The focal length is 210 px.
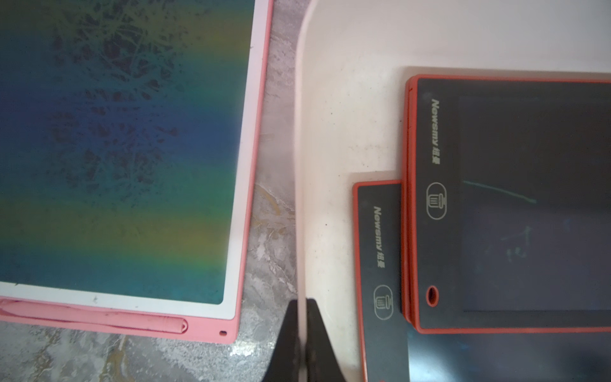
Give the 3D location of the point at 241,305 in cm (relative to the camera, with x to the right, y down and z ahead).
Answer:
(-4.2, 7.6, 14.7)

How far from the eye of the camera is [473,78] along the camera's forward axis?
0.137 metres

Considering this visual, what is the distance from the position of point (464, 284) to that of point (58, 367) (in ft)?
0.886

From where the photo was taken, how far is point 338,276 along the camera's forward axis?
144 millimetres

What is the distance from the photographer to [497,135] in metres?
0.135

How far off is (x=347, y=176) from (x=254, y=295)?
0.324 ft

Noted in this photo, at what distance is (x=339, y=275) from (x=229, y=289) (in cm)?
7.4

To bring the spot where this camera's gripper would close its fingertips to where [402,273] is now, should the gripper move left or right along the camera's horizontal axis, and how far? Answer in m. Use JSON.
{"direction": "right", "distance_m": 0.063}

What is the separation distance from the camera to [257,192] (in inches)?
5.79

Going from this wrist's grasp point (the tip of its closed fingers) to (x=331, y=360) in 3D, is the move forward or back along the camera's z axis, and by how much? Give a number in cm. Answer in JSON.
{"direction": "back", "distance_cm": 3.3}

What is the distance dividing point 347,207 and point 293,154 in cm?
5.0

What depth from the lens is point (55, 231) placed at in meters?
0.140

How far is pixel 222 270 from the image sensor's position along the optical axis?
142mm

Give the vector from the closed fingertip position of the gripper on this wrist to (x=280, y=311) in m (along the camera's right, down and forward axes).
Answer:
(-0.016, 0.029, 0.052)

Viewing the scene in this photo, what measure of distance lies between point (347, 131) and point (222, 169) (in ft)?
0.288

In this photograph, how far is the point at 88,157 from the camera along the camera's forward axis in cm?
14.0

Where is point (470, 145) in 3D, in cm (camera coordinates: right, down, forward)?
(10.5, -2.5, 13.4)

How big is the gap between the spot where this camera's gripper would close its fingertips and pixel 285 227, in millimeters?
59

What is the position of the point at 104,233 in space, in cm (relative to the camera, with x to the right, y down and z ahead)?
(-13.0, 2.8, 14.0)

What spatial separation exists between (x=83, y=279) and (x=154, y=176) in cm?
7.8

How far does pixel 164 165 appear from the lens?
14.1 cm

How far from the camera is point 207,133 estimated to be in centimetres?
14.2
